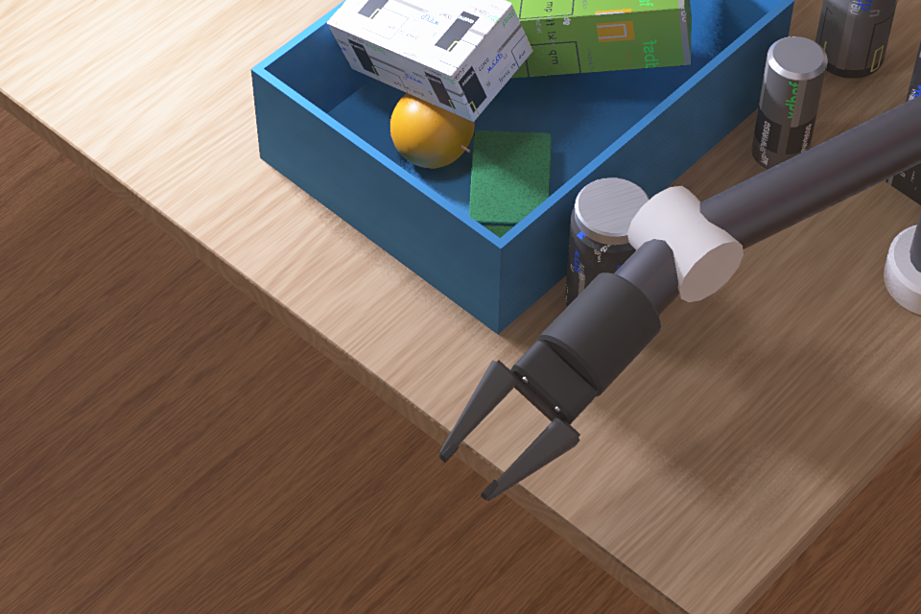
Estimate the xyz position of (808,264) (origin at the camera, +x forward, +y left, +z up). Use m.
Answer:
(1.935, -0.313, 0.038)

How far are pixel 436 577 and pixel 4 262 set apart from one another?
76.5cm

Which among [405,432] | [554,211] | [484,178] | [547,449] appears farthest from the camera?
[405,432]

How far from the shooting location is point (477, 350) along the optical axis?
6.150 ft

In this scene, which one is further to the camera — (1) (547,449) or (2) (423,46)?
(2) (423,46)

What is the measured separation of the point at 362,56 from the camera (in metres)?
1.945

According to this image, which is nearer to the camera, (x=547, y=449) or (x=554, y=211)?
(x=547, y=449)

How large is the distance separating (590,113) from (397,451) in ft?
2.669

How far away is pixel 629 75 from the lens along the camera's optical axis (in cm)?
207.1

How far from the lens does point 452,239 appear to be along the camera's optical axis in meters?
1.839

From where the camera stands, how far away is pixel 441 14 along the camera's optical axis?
1895mm

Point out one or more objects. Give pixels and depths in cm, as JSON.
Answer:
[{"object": "box", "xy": [435, 47], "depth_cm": 187.4}, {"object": "can", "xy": [789, 100], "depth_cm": 191.7}]

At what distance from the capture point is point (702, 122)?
196.6cm

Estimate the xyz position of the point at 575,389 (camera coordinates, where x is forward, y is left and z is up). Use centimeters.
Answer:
(168.1, -8.9, -6.5)

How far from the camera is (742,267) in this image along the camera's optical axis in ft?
6.341

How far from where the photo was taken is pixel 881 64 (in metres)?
2.074

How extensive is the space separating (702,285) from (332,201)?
0.387 m

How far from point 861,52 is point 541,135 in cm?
32.1
